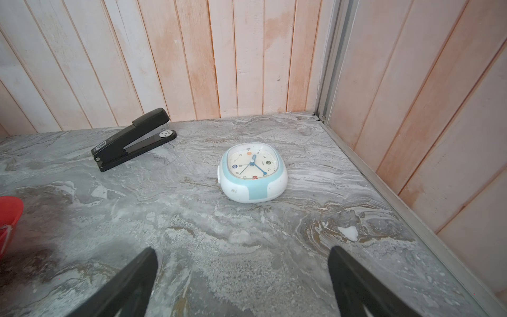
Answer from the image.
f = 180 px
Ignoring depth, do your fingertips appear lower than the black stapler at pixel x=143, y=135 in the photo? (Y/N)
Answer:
Y
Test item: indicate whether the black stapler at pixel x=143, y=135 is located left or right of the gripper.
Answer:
Left
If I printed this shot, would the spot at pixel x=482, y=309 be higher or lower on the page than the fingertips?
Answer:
Lower
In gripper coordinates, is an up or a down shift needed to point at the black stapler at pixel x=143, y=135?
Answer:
Down
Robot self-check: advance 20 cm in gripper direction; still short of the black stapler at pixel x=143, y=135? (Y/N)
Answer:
Y
